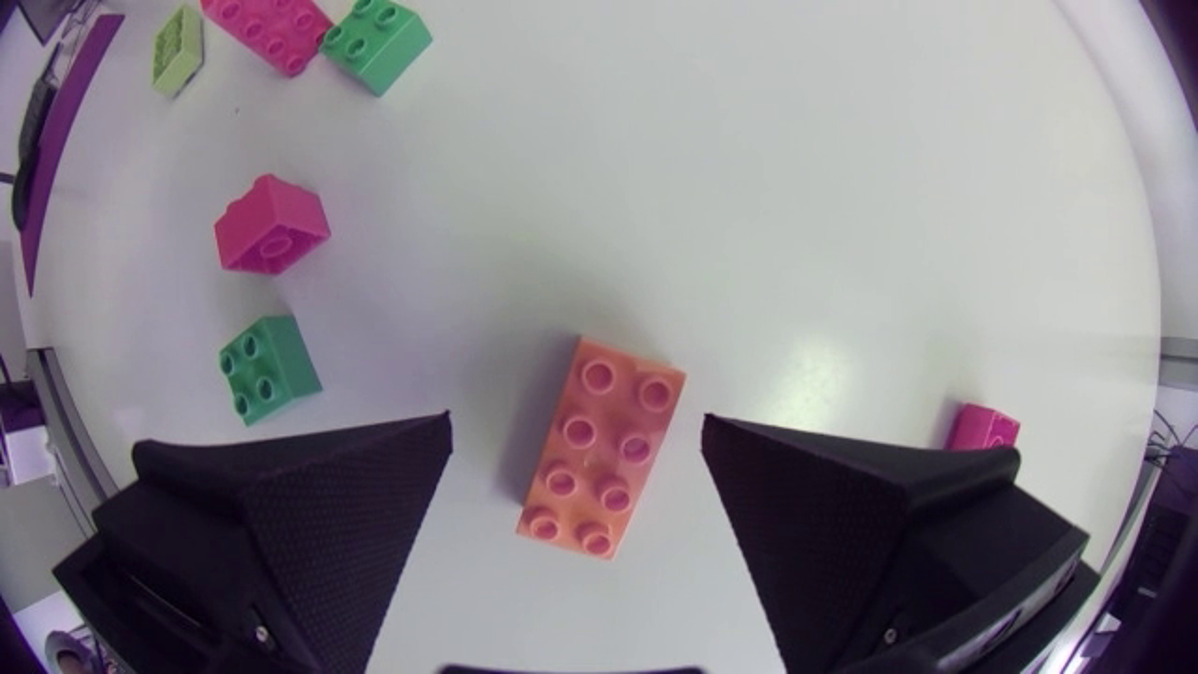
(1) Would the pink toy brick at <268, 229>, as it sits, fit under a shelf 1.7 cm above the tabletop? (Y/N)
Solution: N
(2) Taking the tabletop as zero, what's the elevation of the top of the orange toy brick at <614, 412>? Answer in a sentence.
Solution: Its top is 2.2 cm up.
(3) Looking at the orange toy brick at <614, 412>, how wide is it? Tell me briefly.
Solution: Approximately 2.9 cm.
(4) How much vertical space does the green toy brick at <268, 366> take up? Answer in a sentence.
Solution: It stands 2.3 cm high.
